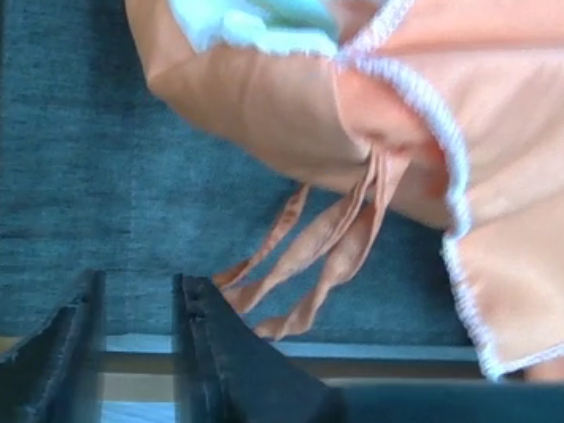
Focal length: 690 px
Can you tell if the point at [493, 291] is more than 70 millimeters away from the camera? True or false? True
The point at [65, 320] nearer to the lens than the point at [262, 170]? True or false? True
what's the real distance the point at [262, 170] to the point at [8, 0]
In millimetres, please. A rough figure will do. 110 millimeters
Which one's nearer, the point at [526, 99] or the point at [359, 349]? The point at [526, 99]
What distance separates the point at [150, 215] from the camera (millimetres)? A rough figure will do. 242 millimeters
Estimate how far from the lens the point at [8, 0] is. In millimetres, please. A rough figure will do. 229 millimeters
